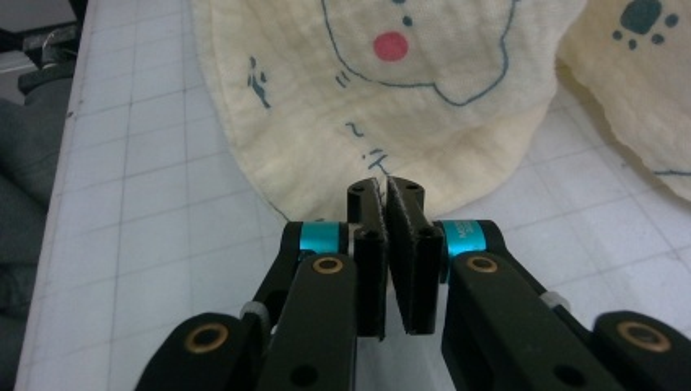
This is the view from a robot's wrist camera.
Of the point at (145,139) and the point at (600,175), which has the smaller depth? the point at (600,175)
In terms of depth, which comes first from the camera: the point at (20,326) or the point at (664,197)? the point at (664,197)
What's the distance to the point at (634,207) from the camera position? Round it. 4 inches
How far does the camera sit from the point at (184,261)? Round it. 4 inches
